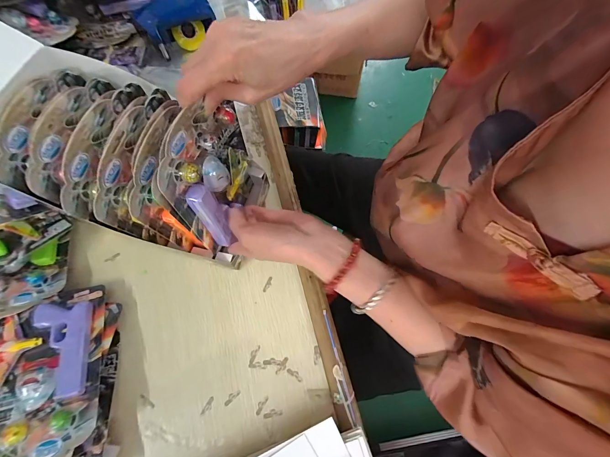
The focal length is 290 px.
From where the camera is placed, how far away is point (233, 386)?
36.9cm

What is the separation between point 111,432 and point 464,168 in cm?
47.8

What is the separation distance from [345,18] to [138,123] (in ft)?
0.744

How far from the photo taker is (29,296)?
36.9 cm

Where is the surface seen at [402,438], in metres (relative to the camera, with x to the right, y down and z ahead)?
(0.297, 0.639, 0.868)

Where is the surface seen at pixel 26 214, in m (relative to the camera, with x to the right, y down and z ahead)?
(-0.352, -0.018, 0.362)

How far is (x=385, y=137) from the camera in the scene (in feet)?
4.251

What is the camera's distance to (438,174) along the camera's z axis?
0.768 feet

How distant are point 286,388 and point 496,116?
14.33 inches

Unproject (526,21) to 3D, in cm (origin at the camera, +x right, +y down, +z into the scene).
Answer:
(14.2, -13.3, 18.4)

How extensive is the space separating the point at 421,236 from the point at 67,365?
0.421 meters

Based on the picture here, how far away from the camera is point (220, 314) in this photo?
0.402 metres

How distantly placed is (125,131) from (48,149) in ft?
0.275

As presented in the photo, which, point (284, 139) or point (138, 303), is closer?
point (138, 303)

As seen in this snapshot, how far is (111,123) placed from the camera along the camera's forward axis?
0.955 feet

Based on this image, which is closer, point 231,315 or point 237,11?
point 231,315

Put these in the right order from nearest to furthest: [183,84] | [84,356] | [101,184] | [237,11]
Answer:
[183,84]
[101,184]
[84,356]
[237,11]

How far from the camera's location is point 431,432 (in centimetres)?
87.0

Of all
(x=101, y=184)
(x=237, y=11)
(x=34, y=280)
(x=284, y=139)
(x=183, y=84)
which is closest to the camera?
(x=183, y=84)

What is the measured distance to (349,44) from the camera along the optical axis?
0.894 feet

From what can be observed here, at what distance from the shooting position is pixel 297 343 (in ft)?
1.269

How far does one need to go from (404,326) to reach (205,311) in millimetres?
269

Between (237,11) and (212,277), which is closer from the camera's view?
(212,277)
